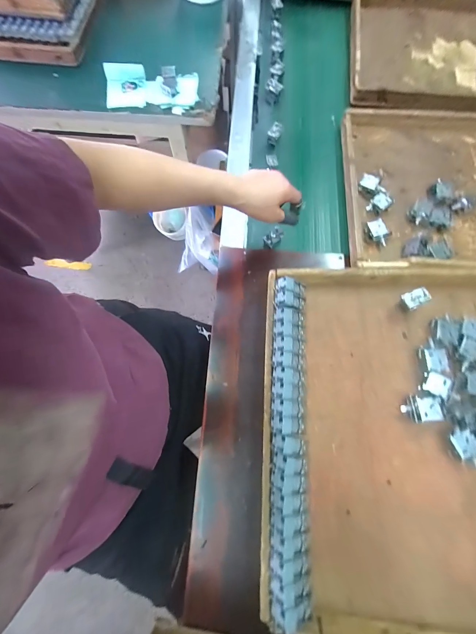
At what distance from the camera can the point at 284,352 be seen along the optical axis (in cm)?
41.3

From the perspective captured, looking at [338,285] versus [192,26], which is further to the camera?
[192,26]

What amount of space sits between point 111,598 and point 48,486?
45.12 inches

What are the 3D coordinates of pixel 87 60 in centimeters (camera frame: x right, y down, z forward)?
(-35.9, -61.0, 63.8)

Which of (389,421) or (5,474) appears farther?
(389,421)

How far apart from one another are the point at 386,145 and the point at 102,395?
2.412 ft

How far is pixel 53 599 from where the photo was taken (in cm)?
87.1

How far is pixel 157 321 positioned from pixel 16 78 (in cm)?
74.3

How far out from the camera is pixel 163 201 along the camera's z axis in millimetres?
377

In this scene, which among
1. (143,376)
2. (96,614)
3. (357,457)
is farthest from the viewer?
(96,614)

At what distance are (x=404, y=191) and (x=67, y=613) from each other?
5.092 feet

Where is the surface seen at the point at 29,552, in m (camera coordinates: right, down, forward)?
(-0.152, 0.172, 0.195)

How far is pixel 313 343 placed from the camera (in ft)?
1.510

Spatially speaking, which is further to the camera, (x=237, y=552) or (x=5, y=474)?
(x=237, y=552)

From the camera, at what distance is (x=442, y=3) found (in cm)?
67.6

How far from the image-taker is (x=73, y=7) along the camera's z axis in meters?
0.636

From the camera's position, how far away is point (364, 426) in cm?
41.6

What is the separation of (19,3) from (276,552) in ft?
3.939

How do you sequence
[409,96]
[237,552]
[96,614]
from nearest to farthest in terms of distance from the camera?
1. [237,552]
2. [409,96]
3. [96,614]

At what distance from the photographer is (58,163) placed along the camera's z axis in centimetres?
24.4

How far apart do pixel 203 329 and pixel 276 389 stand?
0.211m

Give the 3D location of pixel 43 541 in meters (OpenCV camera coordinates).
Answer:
(-0.148, 0.171, 0.204)

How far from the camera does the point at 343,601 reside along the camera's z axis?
36.0 centimetres
